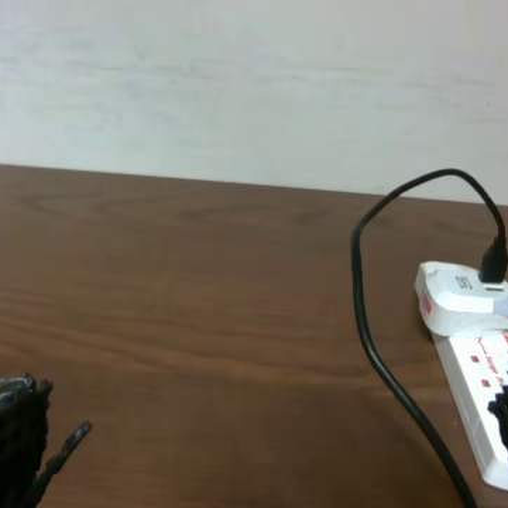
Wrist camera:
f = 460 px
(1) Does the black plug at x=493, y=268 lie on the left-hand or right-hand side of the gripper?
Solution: Aligning the TCP with the black plug at x=493, y=268 requires a shift to the right.
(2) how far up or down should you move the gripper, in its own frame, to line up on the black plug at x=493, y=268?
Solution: In the gripper's frame, the vertical correction needed to align with the black plug at x=493, y=268 is 79 mm down.
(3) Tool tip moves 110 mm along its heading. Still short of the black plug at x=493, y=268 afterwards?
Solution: yes
